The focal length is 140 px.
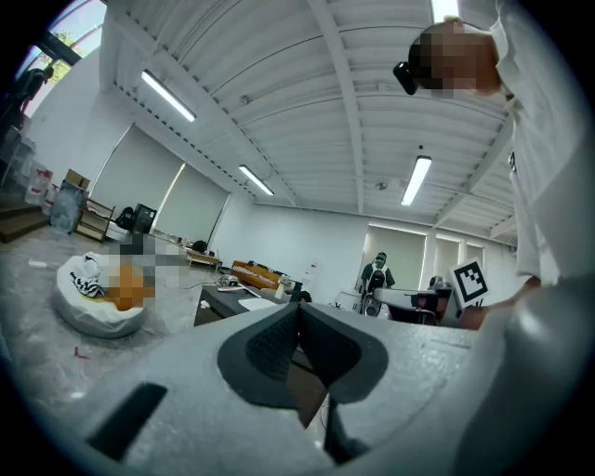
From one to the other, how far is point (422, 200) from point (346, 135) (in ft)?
6.90

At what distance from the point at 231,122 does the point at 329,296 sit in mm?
4247

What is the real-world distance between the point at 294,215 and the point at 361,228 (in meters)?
2.08

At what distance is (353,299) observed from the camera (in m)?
2.73

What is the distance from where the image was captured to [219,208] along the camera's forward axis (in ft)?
14.29

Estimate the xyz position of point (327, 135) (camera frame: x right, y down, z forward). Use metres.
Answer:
(0.439, -1.475, 1.817)

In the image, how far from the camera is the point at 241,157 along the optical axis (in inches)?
117.69

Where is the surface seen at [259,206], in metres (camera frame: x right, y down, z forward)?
(-1.470, -1.044, 5.212)

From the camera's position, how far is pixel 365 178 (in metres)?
2.37

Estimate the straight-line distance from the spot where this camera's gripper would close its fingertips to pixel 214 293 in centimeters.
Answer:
81.0

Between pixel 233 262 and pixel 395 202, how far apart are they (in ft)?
15.26

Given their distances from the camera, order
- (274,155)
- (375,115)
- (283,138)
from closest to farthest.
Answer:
(375,115) → (283,138) → (274,155)

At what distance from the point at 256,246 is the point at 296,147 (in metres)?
3.42

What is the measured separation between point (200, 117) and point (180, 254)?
339.5 centimetres

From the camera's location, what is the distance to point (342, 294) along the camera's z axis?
2.90 meters

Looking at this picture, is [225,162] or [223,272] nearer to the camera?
[225,162]

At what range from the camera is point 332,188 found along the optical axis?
3.15 meters

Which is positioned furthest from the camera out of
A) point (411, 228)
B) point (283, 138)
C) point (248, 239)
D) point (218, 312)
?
point (248, 239)

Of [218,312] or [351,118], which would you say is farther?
[351,118]

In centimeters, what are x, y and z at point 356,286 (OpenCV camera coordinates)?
(141.5, 128.6, 314.7)

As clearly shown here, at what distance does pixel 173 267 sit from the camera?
2.58 meters

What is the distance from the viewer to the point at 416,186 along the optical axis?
1.69 metres

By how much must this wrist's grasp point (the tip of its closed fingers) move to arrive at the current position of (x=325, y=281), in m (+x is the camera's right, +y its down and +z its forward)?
(0.701, 1.162, 3.353)

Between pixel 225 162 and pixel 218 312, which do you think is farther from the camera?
pixel 225 162

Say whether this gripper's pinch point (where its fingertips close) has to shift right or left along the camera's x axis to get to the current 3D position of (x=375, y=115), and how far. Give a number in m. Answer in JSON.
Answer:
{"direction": "right", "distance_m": 0.927}

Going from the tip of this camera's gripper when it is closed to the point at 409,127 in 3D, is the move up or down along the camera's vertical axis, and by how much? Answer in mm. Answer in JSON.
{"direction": "up", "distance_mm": 1371}

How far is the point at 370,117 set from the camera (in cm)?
132.2
